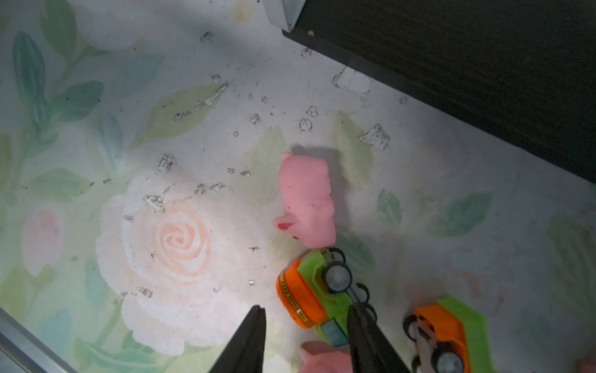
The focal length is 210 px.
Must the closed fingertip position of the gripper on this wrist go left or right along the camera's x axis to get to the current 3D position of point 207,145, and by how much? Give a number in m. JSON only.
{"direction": "left", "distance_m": 0.059}

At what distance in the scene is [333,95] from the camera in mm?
124

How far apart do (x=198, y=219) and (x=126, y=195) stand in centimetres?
5.1

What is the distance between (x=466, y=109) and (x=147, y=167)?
0.189 metres

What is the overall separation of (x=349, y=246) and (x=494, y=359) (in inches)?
3.88

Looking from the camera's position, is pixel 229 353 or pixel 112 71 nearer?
pixel 229 353

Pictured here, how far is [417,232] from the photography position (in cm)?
12.0

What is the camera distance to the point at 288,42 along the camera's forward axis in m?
0.127

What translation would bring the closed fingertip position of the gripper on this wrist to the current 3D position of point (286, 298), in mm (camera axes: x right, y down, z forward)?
(-8, 1, 16)

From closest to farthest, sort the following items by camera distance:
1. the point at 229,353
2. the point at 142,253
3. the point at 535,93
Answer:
the point at 229,353 < the point at 535,93 < the point at 142,253

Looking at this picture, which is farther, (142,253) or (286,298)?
(142,253)

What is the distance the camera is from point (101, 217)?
138 millimetres

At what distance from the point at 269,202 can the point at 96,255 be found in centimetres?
12.2

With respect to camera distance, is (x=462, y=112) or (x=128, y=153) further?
(x=128, y=153)

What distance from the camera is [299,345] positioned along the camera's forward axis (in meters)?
0.127

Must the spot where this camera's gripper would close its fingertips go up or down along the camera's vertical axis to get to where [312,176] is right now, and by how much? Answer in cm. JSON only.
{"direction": "up", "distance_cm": 5.8}

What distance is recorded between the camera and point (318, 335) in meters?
0.122

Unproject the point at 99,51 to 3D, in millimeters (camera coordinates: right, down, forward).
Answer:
(-132, -86, 138)

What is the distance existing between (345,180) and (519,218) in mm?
97

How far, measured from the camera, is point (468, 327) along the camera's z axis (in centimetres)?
9.6

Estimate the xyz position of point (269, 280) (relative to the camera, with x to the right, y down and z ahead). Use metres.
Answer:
(-0.018, 0.050, 0.128)

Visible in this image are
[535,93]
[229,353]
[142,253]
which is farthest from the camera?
[142,253]

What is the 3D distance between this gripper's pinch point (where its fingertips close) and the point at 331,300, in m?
0.020

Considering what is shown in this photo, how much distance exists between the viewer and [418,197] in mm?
120

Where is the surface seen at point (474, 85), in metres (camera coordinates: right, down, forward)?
(0.090, -0.052, 0.108)

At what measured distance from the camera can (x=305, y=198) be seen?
0.108 metres

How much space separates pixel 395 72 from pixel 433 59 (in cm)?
2.1
